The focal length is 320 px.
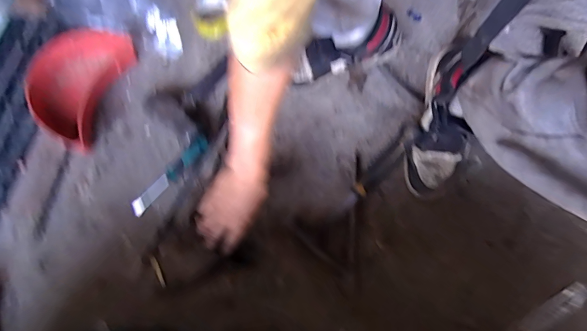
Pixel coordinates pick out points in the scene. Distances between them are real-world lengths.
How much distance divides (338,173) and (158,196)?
0.350 meters

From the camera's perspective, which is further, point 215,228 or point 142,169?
point 142,169

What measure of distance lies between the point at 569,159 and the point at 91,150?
0.768 metres

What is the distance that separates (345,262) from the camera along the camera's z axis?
22.23 inches

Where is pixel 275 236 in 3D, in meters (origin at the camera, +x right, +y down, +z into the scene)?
(-0.031, 0.126, 0.576)

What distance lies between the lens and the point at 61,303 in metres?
0.564

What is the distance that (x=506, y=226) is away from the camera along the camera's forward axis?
579mm

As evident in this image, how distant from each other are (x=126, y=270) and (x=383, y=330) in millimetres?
470

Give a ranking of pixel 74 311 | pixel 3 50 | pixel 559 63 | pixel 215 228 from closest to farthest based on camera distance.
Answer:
pixel 559 63, pixel 215 228, pixel 74 311, pixel 3 50

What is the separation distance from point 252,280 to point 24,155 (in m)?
0.510

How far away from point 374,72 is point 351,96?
67 mm

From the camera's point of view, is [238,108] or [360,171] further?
[360,171]

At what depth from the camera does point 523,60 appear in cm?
41.3

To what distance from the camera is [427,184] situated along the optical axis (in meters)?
0.568

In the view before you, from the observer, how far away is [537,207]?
0.582 m

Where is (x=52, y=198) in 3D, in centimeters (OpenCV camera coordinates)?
(-47.5, 6.5, 63.5)

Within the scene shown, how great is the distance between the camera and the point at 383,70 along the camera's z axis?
0.665 metres

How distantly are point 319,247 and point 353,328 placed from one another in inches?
5.46

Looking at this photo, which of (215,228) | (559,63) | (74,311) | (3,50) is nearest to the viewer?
(559,63)

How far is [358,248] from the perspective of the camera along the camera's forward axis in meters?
0.570

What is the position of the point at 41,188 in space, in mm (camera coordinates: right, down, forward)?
(-497, 46, 633)

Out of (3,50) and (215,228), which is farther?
(3,50)

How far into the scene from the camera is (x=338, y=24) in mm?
475
